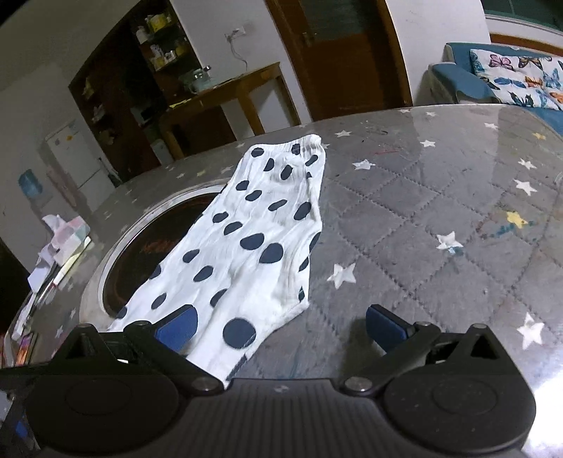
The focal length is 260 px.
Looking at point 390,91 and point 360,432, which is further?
point 390,91

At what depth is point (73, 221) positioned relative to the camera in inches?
18.54

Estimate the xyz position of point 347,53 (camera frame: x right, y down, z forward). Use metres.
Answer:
(0.542, -1.561, 1.672)

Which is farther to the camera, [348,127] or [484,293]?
[348,127]

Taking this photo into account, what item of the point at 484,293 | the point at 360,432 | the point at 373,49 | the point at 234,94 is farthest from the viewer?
the point at 373,49

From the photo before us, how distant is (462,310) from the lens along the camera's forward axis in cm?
13.0

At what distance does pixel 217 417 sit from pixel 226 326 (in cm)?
12.1

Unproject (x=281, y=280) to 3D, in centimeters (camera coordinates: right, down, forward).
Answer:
(0.0, 2.4, 17.4)

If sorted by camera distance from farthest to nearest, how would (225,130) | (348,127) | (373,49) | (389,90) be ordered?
(225,130) → (389,90) → (373,49) → (348,127)

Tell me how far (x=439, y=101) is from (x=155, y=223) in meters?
1.68

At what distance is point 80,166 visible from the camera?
2433mm

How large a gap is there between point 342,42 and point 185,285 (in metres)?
2.25

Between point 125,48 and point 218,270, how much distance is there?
147.43 inches

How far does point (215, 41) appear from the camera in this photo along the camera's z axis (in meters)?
1.70

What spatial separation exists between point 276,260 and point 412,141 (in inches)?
10.12

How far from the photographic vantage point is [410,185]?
0.770 ft

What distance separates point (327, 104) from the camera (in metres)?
2.04

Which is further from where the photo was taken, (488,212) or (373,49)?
(373,49)

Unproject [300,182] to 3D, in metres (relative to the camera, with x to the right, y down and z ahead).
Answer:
(0.022, -0.067, 0.278)

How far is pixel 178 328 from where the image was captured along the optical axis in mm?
108

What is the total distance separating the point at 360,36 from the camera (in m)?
1.53

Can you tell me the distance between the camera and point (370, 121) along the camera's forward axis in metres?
0.39

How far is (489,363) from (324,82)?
7.725 ft
